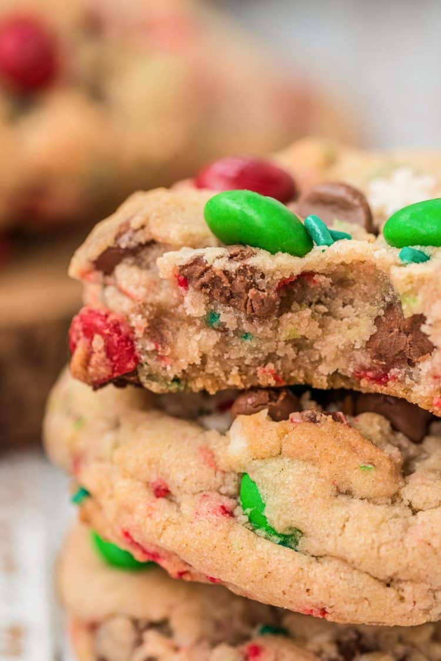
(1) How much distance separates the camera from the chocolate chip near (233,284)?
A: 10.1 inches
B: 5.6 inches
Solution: B
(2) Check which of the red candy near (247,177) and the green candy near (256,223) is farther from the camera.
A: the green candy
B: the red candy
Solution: B
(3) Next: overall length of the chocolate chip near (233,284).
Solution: 0.5 inches
